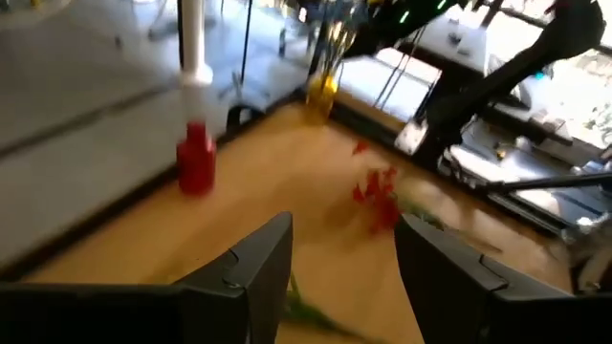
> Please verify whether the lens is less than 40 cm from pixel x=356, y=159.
no
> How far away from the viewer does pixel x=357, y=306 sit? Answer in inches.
About 17.8 in.
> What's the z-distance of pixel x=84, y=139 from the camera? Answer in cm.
158.4 cm, roughly.
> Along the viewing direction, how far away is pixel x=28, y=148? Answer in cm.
146.1 cm from the camera.
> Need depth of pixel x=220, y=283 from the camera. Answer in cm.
It's roughly 6.0 cm from the lens.
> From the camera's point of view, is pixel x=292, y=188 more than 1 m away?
no
